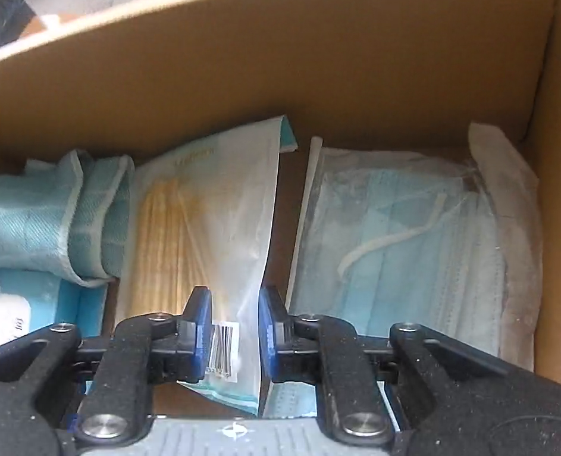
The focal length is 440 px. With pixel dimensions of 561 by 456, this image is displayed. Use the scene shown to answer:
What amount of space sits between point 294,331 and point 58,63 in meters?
0.168

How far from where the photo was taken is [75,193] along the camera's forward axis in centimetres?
23.7

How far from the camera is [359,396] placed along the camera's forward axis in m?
0.070

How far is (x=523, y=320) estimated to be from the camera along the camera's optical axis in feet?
0.537

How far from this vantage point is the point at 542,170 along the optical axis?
165 mm

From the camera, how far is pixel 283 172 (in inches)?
8.89

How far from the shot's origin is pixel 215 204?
21.5 cm

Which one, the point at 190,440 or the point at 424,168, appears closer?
the point at 190,440

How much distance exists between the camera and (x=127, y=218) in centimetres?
24.1

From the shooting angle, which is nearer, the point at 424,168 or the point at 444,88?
the point at 444,88

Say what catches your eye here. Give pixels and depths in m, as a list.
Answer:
- open cardboard box (239, 41): 0.159 m
- folded teal towel (31, 226): 0.219 m
- blue tissue packet (7, 315): 0.238 m

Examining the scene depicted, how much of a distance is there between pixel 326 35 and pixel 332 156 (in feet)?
0.220

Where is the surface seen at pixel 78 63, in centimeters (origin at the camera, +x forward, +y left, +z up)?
(18.0, 9.3, 7.6)

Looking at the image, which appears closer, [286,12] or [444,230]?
[286,12]

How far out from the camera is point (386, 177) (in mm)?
197

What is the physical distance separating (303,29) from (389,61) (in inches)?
1.41

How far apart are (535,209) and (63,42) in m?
0.219

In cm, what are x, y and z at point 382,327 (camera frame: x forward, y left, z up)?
(18.2, -4.3, -4.2)
